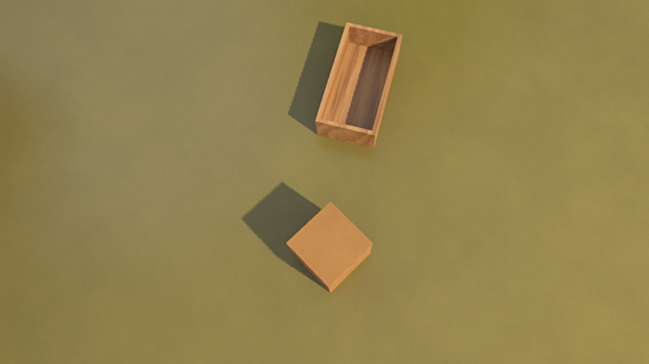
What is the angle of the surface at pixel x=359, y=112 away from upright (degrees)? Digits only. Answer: 90
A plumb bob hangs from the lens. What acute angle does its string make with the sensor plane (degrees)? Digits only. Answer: 71
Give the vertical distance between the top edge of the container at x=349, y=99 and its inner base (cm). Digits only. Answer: 2.0
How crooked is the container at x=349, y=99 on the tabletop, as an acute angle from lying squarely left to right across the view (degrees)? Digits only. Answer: 74
